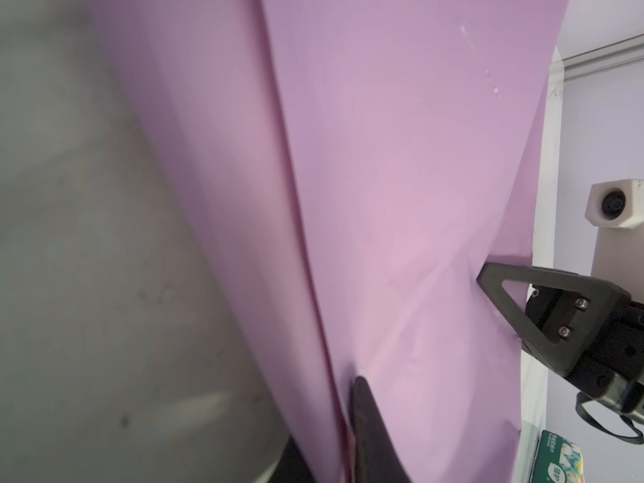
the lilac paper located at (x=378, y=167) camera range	83 mm
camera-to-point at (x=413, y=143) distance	92 mm
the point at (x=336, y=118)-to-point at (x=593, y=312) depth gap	88 mm
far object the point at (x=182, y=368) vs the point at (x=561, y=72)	the point at (x=561, y=72)
